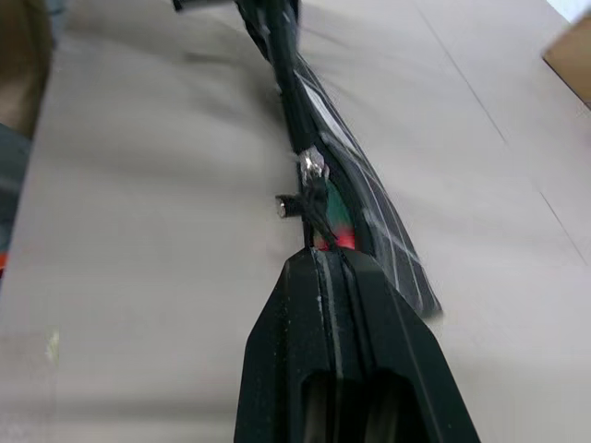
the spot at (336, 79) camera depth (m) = 0.336
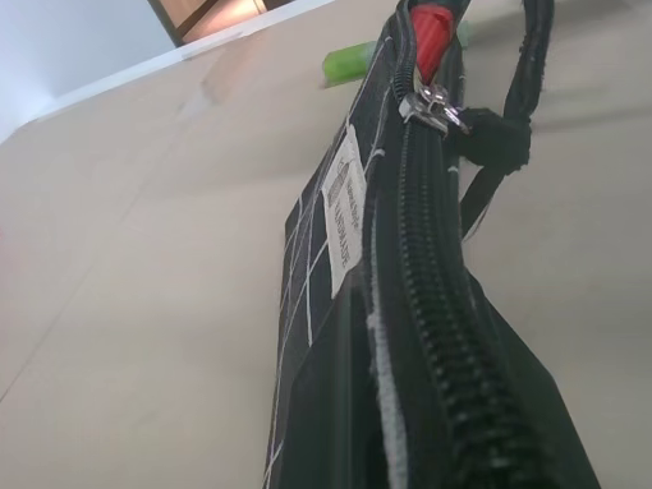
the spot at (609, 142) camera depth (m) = 0.216
